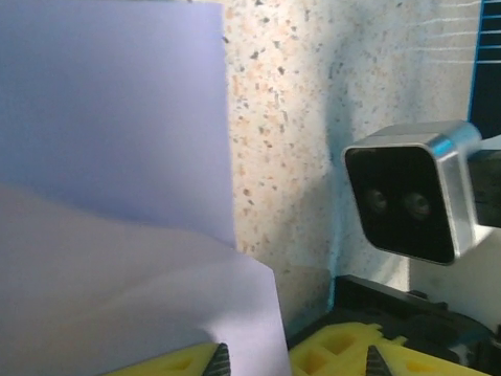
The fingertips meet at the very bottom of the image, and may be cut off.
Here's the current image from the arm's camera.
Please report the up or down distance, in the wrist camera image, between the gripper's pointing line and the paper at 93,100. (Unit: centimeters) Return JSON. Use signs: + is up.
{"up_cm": 5.9}
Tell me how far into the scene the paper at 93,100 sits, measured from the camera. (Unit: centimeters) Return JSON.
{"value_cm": 6.9}
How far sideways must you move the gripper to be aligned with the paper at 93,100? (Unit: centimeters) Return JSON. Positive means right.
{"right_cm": -3.5}
